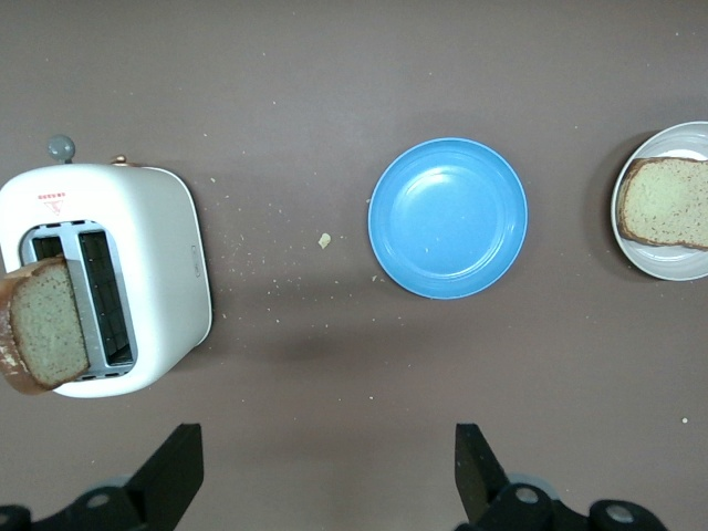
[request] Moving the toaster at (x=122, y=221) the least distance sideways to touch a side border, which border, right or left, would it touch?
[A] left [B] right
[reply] [A]
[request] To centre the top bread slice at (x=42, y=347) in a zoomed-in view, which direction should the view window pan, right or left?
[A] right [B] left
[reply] [B]
